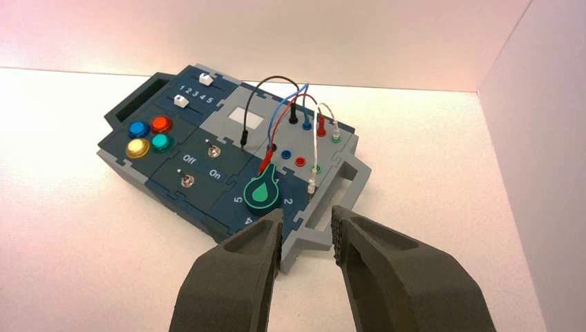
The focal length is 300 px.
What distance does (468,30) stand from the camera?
46.2 centimetres

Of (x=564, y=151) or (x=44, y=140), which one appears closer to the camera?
(x=564, y=151)

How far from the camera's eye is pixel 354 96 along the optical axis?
56.7cm

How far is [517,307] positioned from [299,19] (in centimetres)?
50.9

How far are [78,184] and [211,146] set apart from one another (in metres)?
0.27

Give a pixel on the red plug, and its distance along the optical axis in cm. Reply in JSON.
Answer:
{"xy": [266, 162], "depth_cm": 36.2}

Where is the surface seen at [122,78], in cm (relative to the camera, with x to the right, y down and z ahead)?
(-36.2, -18.5, 62.6)

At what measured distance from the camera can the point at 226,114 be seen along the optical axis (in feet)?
1.44

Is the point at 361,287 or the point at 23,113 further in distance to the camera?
the point at 23,113

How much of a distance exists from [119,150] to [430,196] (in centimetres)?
46.2

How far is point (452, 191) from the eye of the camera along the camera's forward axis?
0.45 meters

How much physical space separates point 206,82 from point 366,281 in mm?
431

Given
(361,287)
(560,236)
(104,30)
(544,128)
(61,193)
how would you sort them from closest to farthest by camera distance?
(361,287), (560,236), (544,128), (61,193), (104,30)

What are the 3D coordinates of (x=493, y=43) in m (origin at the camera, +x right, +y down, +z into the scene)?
(0.330, -0.198, 0.474)

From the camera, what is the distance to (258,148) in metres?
0.40

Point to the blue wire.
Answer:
(275, 113)

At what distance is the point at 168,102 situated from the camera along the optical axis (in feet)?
1.50

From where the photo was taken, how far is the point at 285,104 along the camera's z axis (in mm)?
446

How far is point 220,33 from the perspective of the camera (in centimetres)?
51.9
